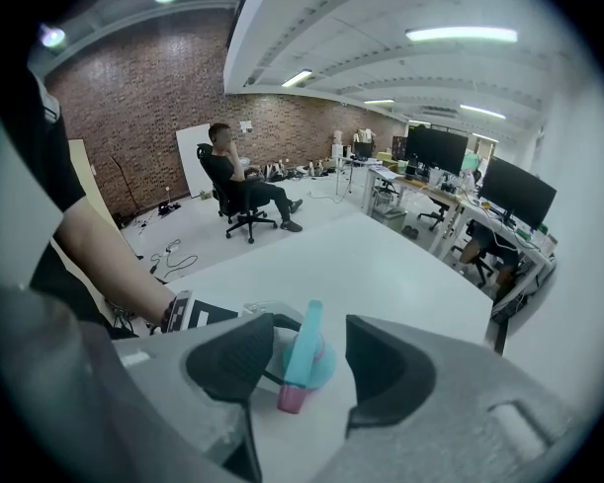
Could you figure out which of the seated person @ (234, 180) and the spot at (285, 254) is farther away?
The seated person @ (234, 180) sits farther back.
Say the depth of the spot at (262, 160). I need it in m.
It's 4.027 m away.
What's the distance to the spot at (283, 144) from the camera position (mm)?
Maybe 4067 mm.
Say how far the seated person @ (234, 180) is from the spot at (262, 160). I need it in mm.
Roughly 3351 mm.
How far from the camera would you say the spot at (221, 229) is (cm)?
I'd estimate 201.3 cm.
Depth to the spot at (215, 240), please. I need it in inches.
The depth is 71.6 in.
